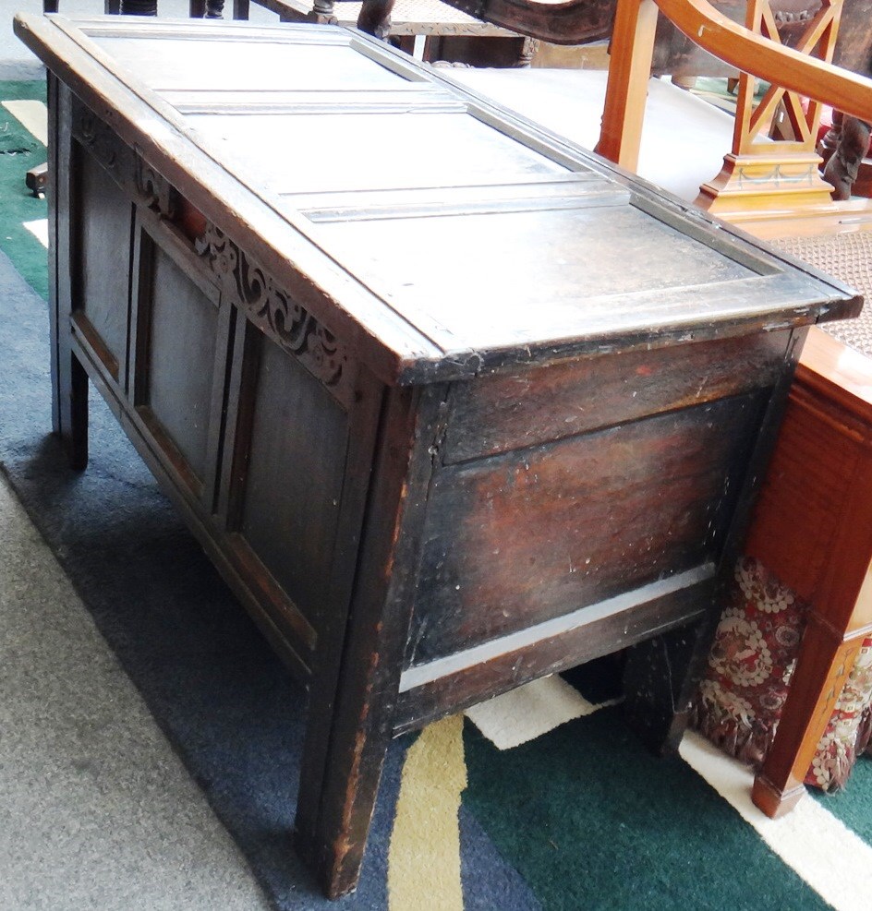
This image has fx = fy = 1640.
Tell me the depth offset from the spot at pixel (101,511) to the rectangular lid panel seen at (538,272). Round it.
-70 cm
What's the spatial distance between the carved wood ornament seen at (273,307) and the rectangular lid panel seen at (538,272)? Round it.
27 cm
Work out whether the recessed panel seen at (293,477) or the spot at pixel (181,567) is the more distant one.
The spot at pixel (181,567)
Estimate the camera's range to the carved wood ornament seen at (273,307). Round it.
169 cm
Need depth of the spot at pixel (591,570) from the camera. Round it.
178 cm
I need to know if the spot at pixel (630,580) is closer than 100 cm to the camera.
Nope
